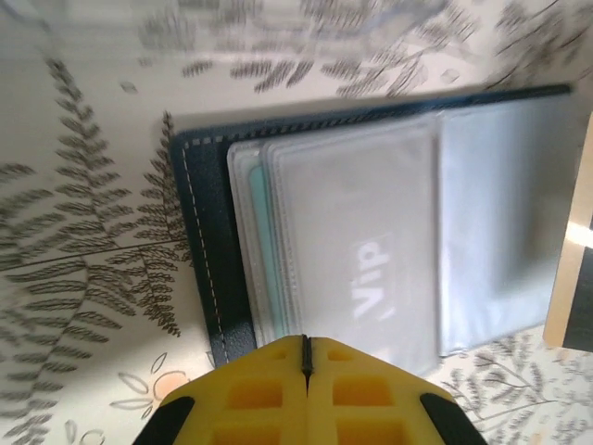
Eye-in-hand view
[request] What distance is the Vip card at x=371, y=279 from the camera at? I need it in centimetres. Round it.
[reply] 12 cm.
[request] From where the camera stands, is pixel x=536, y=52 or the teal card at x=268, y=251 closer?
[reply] The closer one is the teal card at x=268, y=251.
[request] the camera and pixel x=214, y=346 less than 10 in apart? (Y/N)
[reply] Y.
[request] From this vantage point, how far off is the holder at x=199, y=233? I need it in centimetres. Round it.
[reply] Approximately 10 cm.
